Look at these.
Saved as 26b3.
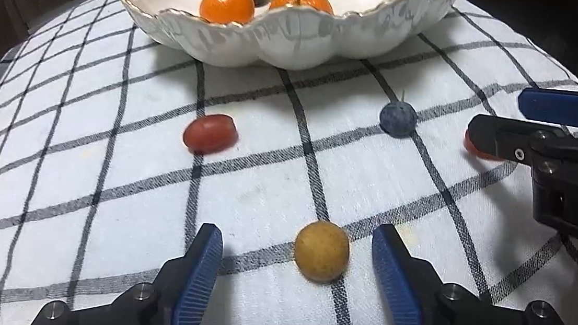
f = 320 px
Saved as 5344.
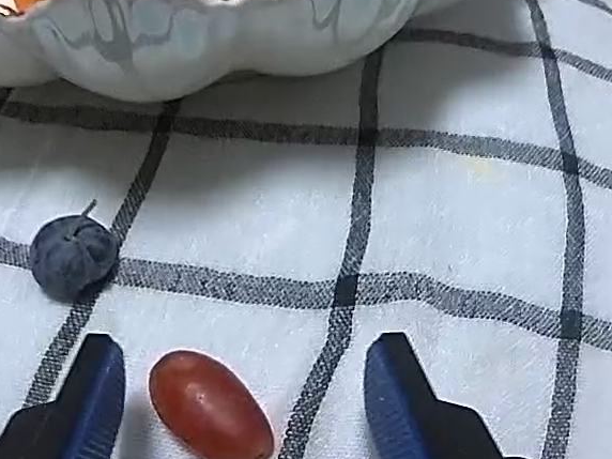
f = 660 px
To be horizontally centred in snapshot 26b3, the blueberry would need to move left.
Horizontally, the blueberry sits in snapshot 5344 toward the left.
